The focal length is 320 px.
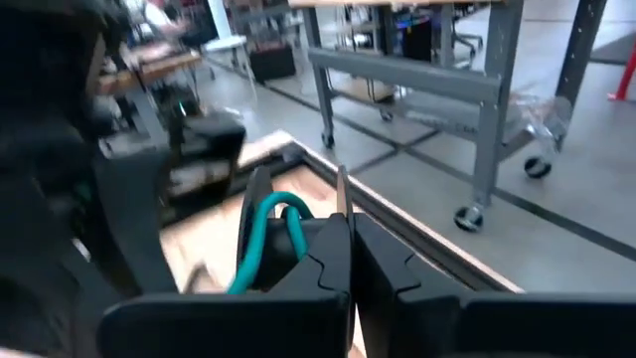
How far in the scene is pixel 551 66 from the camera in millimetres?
3019

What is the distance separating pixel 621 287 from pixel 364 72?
1336mm

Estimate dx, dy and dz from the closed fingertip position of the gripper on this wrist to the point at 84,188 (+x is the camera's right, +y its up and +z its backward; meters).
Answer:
(-0.098, 0.014, -0.010)

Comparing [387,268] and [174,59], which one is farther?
[174,59]

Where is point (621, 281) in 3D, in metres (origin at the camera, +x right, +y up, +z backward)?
(1.097, -0.381, -1.147)

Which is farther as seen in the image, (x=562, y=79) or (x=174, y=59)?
(x=174, y=59)

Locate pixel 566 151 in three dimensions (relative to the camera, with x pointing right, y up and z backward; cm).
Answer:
(144.2, 14.2, -183.2)

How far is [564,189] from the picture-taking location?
1.58 meters

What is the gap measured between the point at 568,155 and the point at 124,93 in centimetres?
254.6

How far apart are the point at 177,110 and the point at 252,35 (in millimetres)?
2873

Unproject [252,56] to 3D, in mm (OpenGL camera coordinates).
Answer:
(-796, 1490, -3974)

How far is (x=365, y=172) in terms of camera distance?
2.03 m

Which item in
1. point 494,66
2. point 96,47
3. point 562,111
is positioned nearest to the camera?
point 96,47

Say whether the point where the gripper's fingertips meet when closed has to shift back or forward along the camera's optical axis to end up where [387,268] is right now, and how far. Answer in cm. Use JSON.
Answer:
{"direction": "back", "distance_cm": 4.2}

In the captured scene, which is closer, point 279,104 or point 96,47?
point 96,47

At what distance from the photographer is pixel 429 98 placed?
5.115 feet

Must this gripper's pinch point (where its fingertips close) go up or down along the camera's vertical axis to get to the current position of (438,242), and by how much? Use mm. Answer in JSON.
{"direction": "down", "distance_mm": 67}

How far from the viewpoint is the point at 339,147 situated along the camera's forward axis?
7.791 feet

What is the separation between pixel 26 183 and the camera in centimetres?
9.2

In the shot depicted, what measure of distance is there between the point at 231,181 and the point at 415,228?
31.9 centimetres

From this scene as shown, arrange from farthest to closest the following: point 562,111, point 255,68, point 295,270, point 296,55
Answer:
1. point 296,55
2. point 255,68
3. point 562,111
4. point 295,270

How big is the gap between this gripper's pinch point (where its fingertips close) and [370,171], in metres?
1.95

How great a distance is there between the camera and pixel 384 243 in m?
0.08

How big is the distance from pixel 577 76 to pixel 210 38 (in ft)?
9.80

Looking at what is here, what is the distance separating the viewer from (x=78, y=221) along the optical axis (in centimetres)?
12.0

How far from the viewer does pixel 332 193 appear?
56.6cm

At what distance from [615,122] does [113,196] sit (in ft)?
8.96
